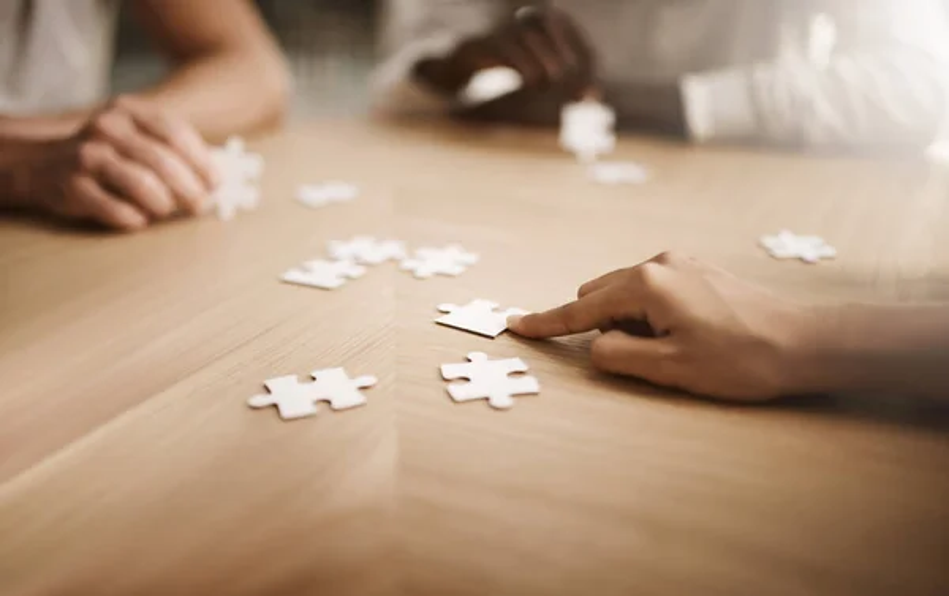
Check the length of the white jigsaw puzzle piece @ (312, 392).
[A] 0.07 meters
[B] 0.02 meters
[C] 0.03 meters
[A]
